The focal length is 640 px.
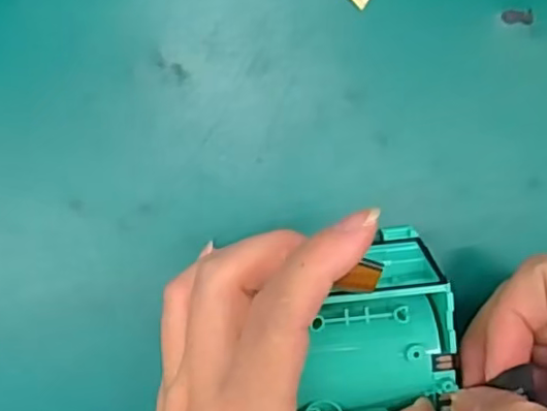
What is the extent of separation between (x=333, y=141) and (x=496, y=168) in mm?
66

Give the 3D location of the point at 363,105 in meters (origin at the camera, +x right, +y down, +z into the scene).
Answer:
(0.034, -0.038, 0.261)

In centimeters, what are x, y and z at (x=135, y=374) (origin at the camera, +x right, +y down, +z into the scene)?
(-5.6, 6.9, 25.1)

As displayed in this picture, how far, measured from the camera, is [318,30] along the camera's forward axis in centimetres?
25.9

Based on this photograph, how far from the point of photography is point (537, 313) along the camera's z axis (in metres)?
0.217

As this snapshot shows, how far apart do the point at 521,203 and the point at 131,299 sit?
161 mm

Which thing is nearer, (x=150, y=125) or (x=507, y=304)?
(x=507, y=304)

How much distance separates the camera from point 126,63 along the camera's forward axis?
0.254 metres

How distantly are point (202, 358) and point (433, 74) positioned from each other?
5.59 inches

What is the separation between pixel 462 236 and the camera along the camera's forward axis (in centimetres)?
26.4

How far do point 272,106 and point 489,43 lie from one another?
8.6 cm

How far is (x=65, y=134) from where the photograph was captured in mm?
252

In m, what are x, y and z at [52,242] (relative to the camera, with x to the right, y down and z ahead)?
(-0.090, 0.015, 0.253)

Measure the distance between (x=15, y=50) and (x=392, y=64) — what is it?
0.476 feet

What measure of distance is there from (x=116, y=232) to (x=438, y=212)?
12.9 cm

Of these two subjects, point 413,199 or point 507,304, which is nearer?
point 507,304

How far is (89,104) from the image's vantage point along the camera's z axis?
25.2cm

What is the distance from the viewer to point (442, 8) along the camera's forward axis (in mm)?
261

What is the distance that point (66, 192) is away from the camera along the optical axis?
0.829 ft

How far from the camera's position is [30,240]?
252 millimetres
